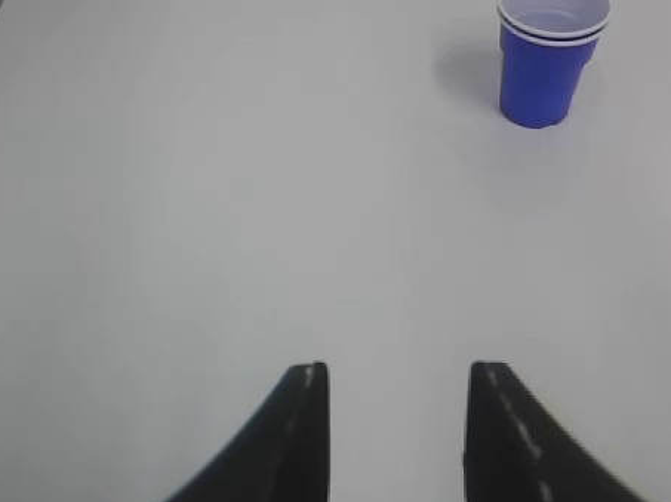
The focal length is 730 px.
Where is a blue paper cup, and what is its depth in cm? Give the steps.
Position in the image: (553, 12)
Endpoints: (502, 50), (593, 50)
Size in pixels = 593 - 502 = 91 px
Actual size ≈ 5.8 cm
Distance = focal length * actual size / size in pixels = 730 * 5.8 / 91 = 46.5 cm
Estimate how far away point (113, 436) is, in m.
0.370
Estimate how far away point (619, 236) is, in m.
0.458
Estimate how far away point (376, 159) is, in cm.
50.3
